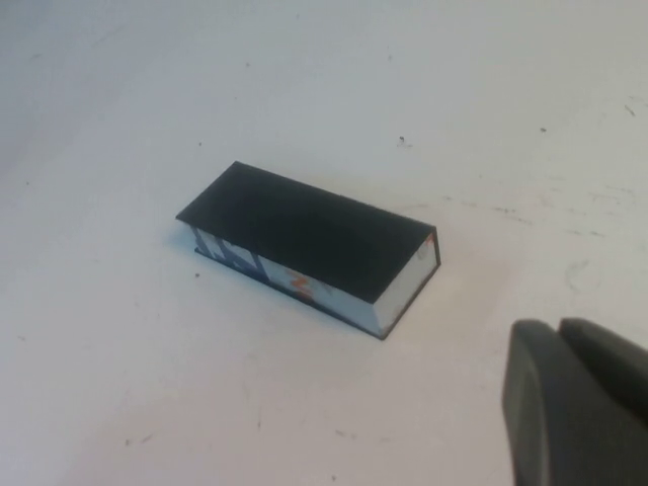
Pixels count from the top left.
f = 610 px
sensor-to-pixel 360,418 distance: 35 centimeters
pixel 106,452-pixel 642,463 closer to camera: pixel 642,463
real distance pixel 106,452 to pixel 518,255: 29 centimeters
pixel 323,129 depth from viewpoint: 54 centimeters
